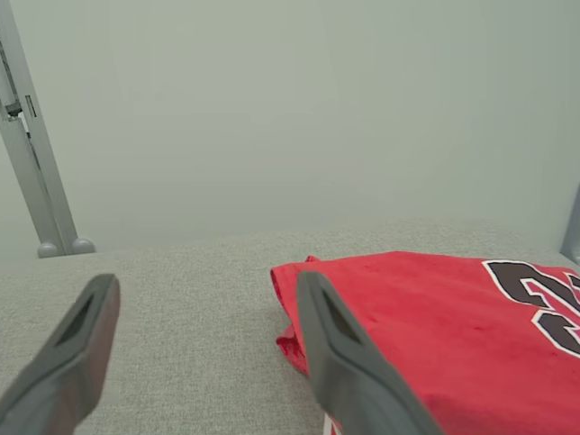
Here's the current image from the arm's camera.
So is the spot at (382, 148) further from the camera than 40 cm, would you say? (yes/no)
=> yes
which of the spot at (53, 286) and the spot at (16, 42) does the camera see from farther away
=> spot at (16, 42)
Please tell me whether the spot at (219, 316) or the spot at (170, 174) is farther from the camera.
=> spot at (170, 174)
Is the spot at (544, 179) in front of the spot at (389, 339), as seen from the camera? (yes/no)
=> no
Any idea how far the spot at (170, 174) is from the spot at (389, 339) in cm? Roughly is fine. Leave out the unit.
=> 58
